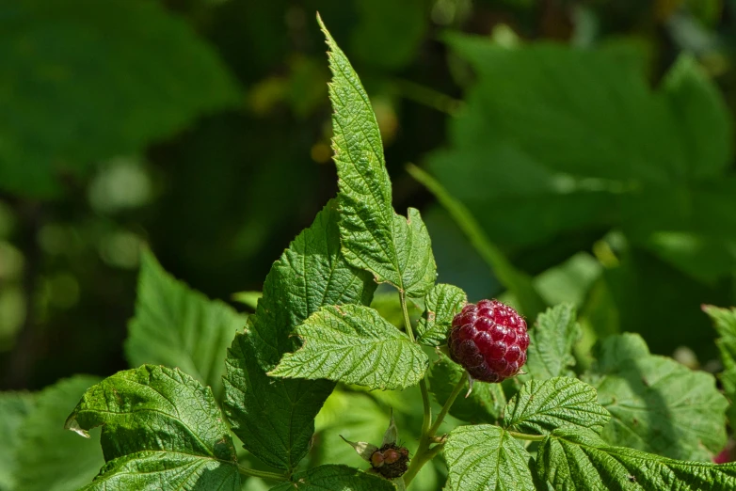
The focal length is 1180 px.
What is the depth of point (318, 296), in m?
0.246
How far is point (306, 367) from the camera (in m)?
0.226
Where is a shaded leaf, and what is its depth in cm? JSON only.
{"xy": [157, 431], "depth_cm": 23.7}
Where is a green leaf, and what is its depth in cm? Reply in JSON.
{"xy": [372, 191], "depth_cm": 24.3}
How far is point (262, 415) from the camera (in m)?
0.246
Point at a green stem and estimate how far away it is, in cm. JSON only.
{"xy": [424, 380], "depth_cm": 24.3}
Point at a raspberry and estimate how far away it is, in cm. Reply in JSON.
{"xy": [488, 340], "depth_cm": 23.4}
